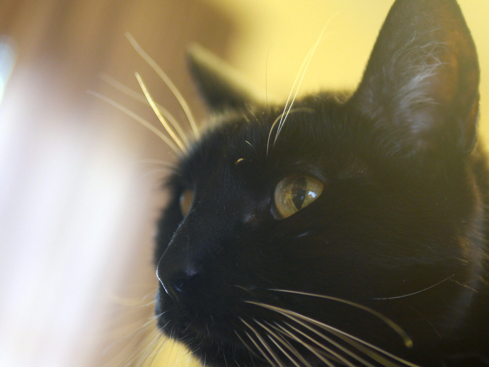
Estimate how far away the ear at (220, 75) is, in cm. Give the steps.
Edge pixels: (190, 44), (247, 109)
Physical span ≈ 3.3 cm
Apparent span = √((247 - 190)² + (109 - 44)²) = 86 px
Focal length ≈ 920 px
Depth = focal length × physical span / apparent span = 920 × 3.3 / 86 = 35.3 cm
